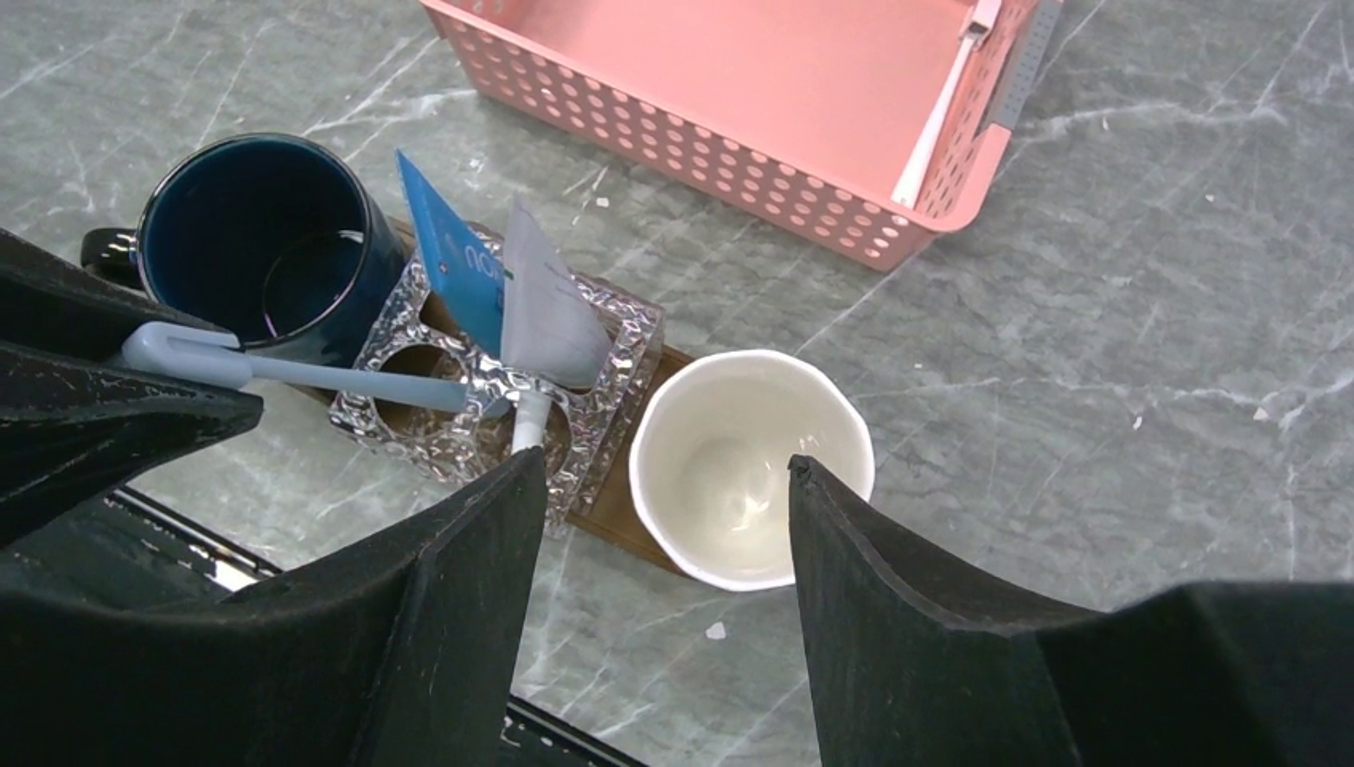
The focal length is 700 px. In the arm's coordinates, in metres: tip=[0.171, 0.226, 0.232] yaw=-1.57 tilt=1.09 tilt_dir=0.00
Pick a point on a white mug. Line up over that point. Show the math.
White mug: at (749, 408)
Spot straight below the gripper: (672, 493)
Offset right in the picture ≈ 0.028 m
Offset up in the picture ≈ 0.031 m
Picture right, in the arm's axes = (cos(yaw), sin(yaw)) = (cos(-1.57), sin(-1.57)) = (0.001, -1.000)
Picture up, in the arm's axes = (-sin(yaw), cos(yaw)) = (1.000, 0.001)
Move = offset right * picture right + offset up * picture up = 0.028 * (0.001, -1.000) + 0.031 * (1.000, 0.001) = (0.031, -0.028) m
Target = tip + move = (0.171, 0.226) + (0.031, -0.028) = (0.202, 0.198) m
Distance to move = sqrt(0.031^2 + (-0.028)^2) = 0.042 m
Lined up before moving (within 0.02 m)? 0.042 >= 0.02, so no
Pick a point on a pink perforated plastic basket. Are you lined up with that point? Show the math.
Pink perforated plastic basket: at (768, 96)
Spot straight below the gripper: (672, 493)
Offset right in the picture ≈ 0.052 m
Offset up in the picture ≈ 0.243 m
Picture right, in the arm's axes = (cos(yaw), sin(yaw)) = (cos(-1.57), sin(-1.57)) = (0.001, -1.000)
Picture up, in the arm's axes = (-sin(yaw), cos(yaw)) = (1.000, 0.001)
Move = offset right * picture right + offset up * picture up = 0.052 * (0.001, -1.000) + 0.243 * (1.000, 0.001) = (0.243, -0.052) m
Target = tip + move = (0.171, 0.226) + (0.243, -0.052) = (0.414, 0.174) m
Distance to move = sqrt(0.243^2 + (-0.052)^2) = 0.249 m
Lined up (within 0.02 m)? 0.249 >= 0.02, so no
